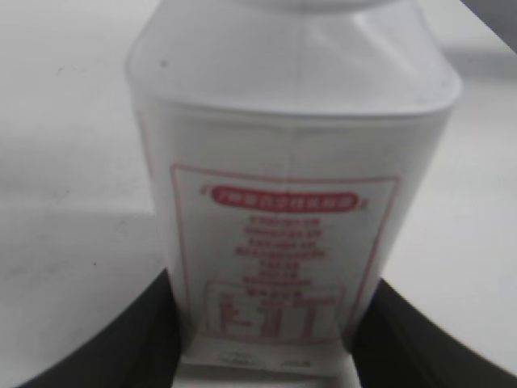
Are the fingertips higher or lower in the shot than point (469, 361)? higher
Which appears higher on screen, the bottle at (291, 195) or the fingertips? the bottle at (291, 195)
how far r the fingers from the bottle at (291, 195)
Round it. 6 cm
